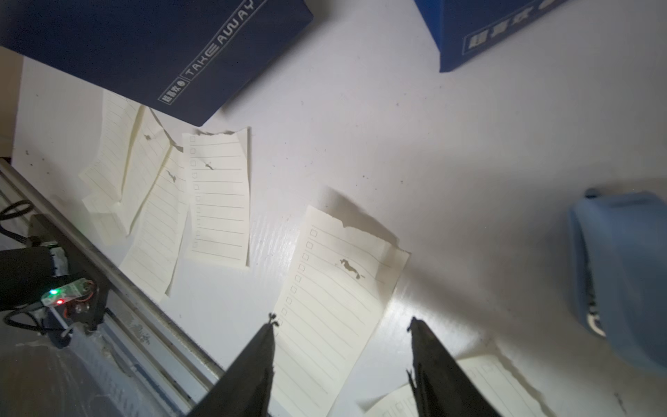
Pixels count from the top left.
For the surface at [75, 228] versus the surface at [486, 219], the deeper object is the surface at [75, 228].
For the surface at [237, 176] versus the surface at [318, 219], the deeper object is the surface at [237, 176].
For the surface at [101, 145] versus the surface at [423, 357], the deeper object is the surface at [101, 145].
The distance from the camera to the surface at [179, 314] comes out to 227 mm.
